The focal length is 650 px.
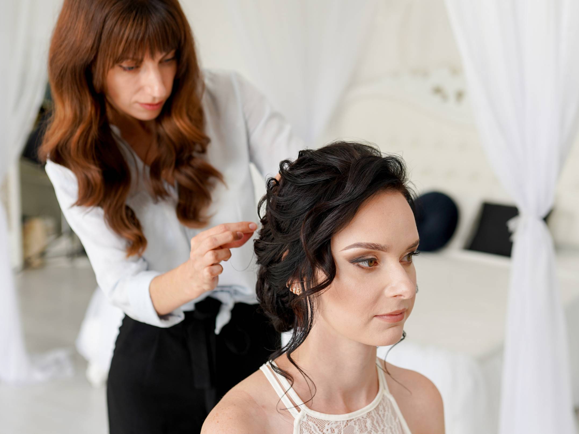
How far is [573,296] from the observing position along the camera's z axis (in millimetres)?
3001

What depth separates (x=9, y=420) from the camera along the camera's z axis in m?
2.87

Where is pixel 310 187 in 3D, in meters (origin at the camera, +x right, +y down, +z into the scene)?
(0.03, -0.05, 1.04)

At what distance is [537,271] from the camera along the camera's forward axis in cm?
203

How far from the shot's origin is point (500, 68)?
1.84 m

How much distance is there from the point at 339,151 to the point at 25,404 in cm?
256

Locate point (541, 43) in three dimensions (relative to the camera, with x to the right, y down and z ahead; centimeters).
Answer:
(69, -48, 180)

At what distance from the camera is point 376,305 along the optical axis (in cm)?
102

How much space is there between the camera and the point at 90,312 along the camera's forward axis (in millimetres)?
3320

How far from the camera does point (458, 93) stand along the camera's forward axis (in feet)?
13.3

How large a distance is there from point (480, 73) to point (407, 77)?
2.48 m

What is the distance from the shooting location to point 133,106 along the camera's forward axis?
52.3 inches

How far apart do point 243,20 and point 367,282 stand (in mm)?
2223

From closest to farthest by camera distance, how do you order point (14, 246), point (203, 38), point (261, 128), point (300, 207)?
point (300, 207)
point (261, 128)
point (203, 38)
point (14, 246)

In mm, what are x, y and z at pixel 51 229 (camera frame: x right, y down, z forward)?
(-2146, 111, 5766)

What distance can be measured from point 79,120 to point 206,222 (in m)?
0.34

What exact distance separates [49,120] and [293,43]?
173 cm

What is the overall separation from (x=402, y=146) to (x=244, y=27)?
1.74 meters

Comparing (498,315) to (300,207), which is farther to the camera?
(498,315)

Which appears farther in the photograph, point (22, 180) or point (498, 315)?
point (22, 180)

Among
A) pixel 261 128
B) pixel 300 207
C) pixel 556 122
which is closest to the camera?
pixel 300 207

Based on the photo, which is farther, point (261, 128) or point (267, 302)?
point (261, 128)

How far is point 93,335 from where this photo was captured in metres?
3.17
